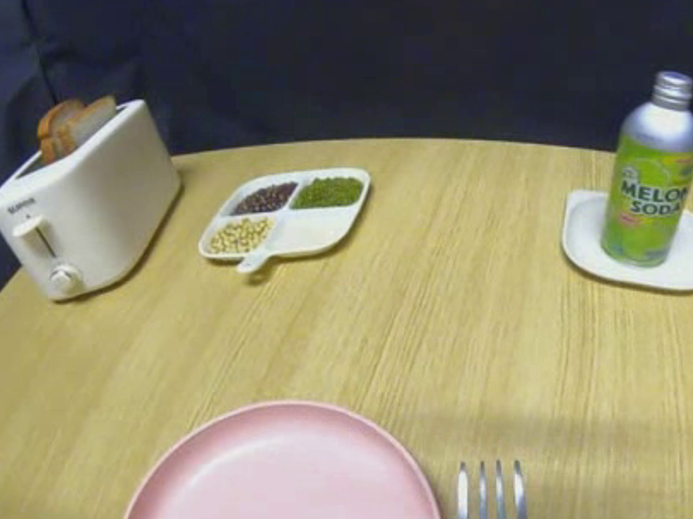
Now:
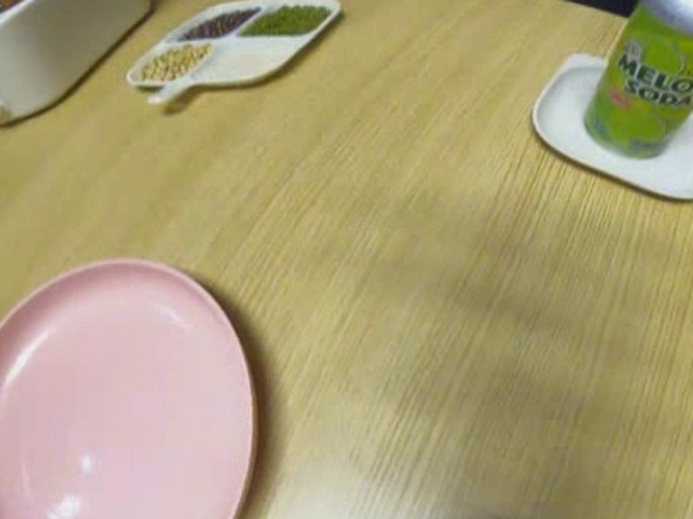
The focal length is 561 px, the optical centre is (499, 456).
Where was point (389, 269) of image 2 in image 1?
[501, 386]
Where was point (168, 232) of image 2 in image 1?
[296, 385]
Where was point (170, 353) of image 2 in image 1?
[335, 474]
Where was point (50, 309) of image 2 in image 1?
[205, 446]
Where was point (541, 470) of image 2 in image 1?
[673, 510]
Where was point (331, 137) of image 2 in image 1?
[411, 293]
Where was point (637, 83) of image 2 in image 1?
[639, 202]
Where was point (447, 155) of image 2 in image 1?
[510, 293]
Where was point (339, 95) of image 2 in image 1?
[402, 258]
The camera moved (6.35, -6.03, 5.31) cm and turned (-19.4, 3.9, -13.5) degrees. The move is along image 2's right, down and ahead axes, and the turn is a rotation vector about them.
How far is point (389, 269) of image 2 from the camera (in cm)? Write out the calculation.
Match in image 1: (501, 386)
Lens distortion: too large to triangulate
Depth by eye ~ 28.1 cm
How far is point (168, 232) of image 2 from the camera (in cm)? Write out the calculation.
Match in image 1: (296, 385)
Lens distortion: too large to triangulate
Depth by eye ~ 26.7 cm
